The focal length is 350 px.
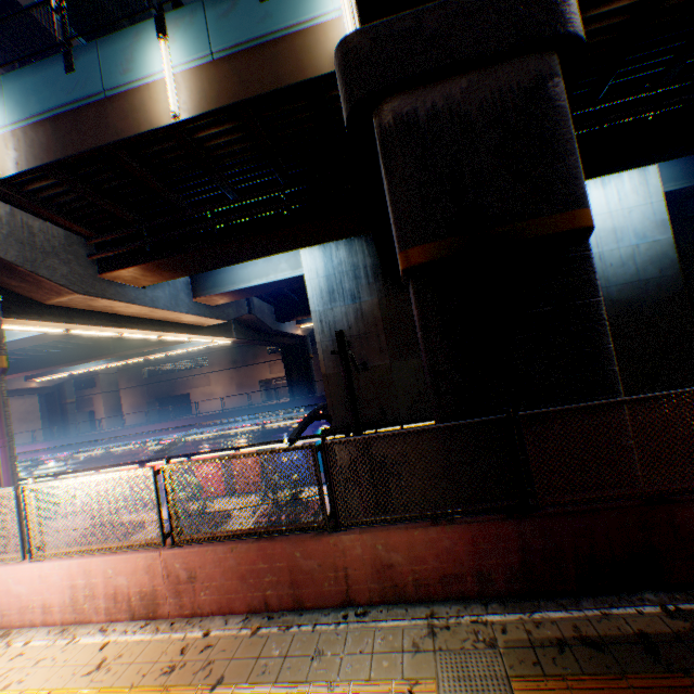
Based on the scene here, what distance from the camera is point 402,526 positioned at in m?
4.58

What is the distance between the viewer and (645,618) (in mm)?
3723

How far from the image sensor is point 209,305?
1888 centimetres

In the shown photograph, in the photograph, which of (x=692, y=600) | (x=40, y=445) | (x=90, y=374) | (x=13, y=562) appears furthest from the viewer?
(x=90, y=374)

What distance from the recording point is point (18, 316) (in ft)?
34.9

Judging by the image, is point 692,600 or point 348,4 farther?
point 348,4

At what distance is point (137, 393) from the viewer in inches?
2152

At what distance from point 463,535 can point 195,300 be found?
55.7ft

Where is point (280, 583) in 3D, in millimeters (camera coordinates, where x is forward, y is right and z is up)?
(4828, -928, -3297)

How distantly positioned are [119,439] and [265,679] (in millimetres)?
24294

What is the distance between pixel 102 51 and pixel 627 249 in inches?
729

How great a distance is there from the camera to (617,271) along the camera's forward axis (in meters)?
14.2

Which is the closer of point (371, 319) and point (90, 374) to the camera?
point (371, 319)

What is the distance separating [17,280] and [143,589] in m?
9.94

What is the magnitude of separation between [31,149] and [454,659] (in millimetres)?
13003

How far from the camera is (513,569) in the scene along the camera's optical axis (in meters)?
4.33

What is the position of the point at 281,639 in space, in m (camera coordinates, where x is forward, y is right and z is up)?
(4.36, -0.82, -3.67)

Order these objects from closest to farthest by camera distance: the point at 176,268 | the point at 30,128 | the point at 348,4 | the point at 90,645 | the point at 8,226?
the point at 90,645 < the point at 348,4 < the point at 30,128 < the point at 8,226 < the point at 176,268

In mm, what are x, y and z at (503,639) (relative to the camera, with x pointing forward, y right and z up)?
(3781, 1707, -3185)

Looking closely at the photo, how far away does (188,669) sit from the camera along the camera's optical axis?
163 inches

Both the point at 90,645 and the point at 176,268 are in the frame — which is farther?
the point at 176,268

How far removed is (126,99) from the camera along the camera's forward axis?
26.6ft

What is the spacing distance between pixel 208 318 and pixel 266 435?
13.9m
